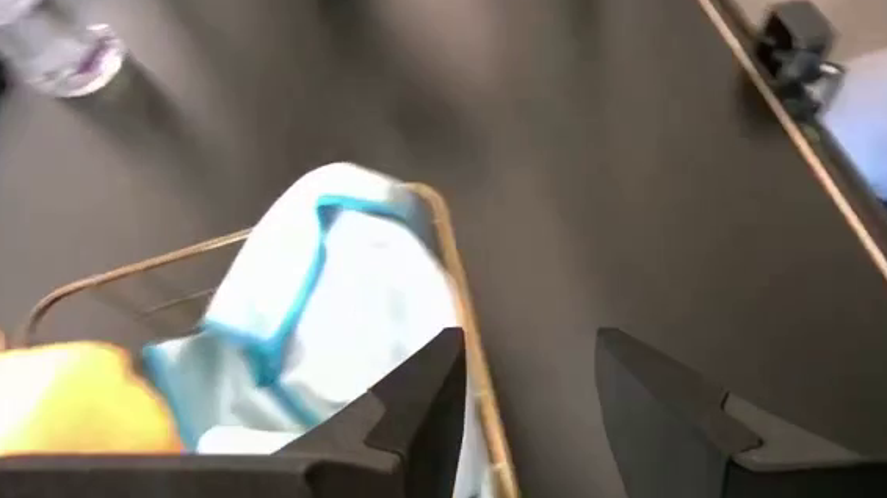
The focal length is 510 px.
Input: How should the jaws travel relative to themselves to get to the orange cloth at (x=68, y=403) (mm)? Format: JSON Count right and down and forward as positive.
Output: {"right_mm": -183, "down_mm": 71, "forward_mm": 77}
